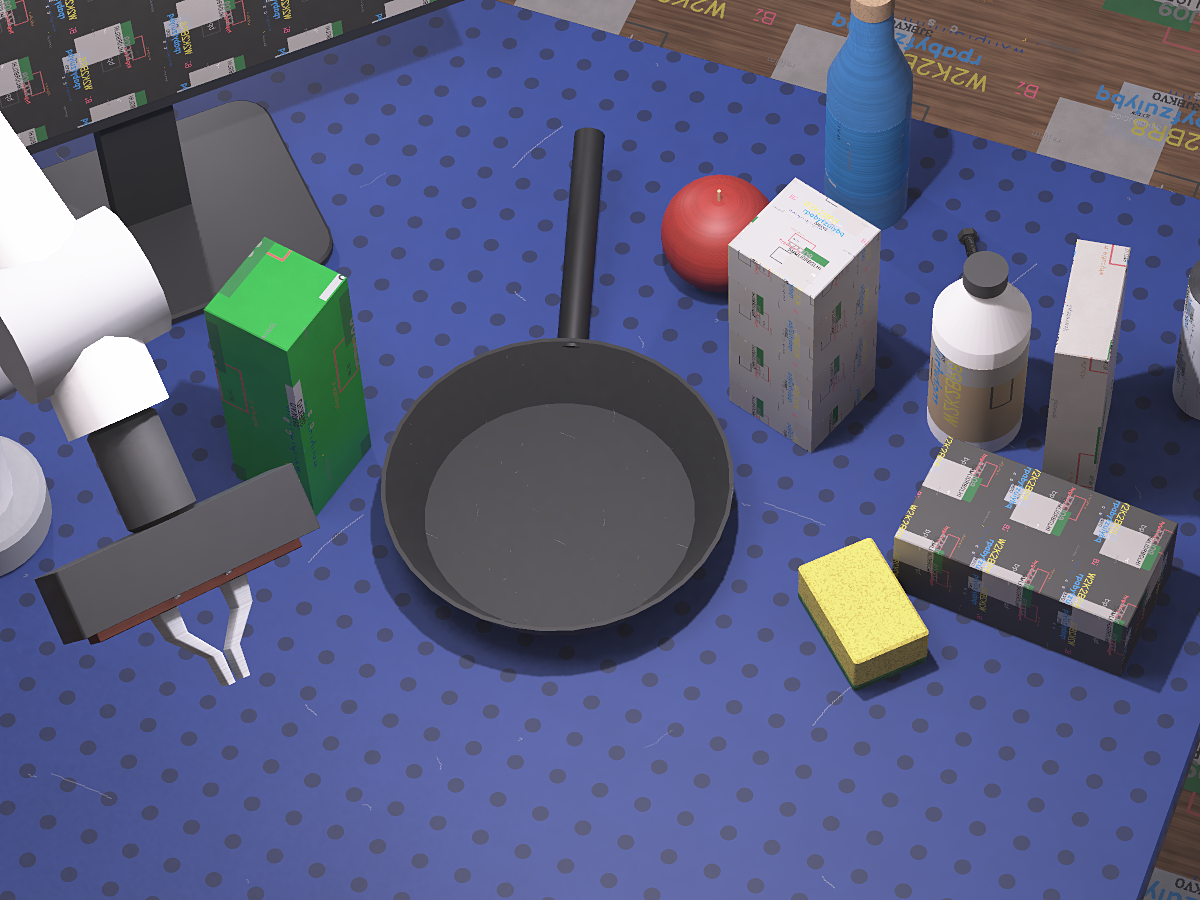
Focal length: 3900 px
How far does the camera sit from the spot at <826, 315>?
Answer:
2.59m.
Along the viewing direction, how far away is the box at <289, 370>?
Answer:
2.54m.
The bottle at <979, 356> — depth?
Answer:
2.60m.
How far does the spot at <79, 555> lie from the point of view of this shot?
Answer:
2.68m.
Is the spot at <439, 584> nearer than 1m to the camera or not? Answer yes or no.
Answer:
No.
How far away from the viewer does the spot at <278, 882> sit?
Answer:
2.53m.
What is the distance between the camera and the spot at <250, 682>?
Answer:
2.61m.
